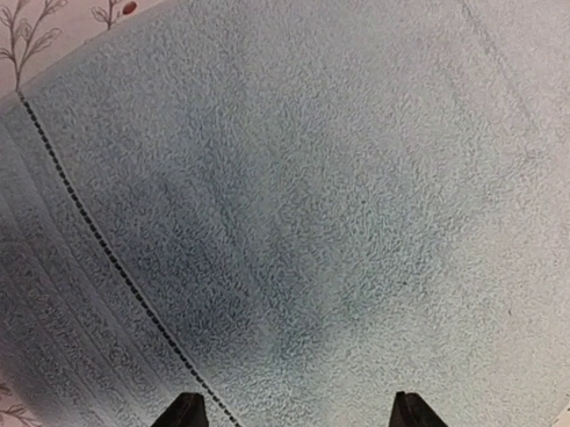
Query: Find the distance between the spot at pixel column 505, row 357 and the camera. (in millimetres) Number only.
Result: 178
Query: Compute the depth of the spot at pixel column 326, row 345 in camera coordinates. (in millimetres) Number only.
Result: 162
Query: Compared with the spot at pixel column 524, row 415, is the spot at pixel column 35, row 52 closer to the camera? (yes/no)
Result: Yes.
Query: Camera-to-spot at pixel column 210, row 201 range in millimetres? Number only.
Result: 159
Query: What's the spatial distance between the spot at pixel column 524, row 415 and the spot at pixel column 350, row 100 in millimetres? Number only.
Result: 200
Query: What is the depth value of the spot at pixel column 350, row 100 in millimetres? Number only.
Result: 174
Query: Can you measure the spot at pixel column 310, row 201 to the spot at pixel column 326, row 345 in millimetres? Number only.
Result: 62
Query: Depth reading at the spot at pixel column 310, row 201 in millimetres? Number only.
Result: 166
